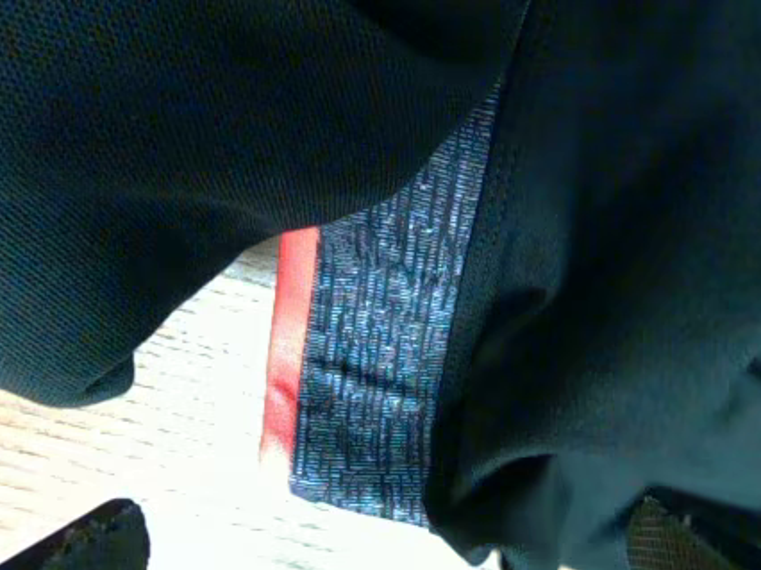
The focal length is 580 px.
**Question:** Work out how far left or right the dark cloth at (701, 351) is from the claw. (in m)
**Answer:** 0.075 m to the right

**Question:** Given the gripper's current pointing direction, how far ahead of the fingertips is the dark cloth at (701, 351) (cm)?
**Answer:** 5.1 cm

